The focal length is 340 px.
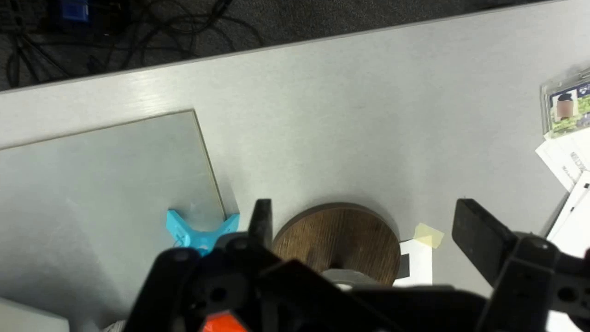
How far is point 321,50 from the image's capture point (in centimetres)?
33.0

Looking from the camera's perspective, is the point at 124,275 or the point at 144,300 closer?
the point at 144,300

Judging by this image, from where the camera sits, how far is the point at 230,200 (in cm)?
38.4

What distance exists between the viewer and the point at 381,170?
1.295 feet

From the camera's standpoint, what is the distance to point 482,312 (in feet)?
0.252

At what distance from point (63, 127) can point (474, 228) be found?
1.170 feet

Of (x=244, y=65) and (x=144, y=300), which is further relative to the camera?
(x=244, y=65)

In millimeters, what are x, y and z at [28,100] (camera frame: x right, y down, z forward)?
(-246, -61, 312)

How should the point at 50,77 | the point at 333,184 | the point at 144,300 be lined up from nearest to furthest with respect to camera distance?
1. the point at 144,300
2. the point at 333,184
3. the point at 50,77

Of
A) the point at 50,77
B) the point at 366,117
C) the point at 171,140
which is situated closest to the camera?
the point at 171,140

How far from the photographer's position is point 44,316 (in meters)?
0.332

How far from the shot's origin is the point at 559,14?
346 mm

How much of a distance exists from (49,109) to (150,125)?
3.54 inches

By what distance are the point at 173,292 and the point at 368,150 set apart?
0.317 metres

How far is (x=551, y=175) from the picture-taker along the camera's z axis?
427mm

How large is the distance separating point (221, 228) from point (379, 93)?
0.718 ft

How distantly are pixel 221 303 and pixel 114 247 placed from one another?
0.326 m

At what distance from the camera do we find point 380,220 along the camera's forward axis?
406 mm

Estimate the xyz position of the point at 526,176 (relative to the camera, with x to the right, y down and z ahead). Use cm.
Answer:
(28.7, 1.2, 42.2)

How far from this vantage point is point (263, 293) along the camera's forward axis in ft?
0.311

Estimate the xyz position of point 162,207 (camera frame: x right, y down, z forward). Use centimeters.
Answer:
(-14.7, 4.5, 37.2)

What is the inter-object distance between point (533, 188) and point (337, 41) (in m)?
0.318

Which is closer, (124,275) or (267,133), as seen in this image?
(267,133)
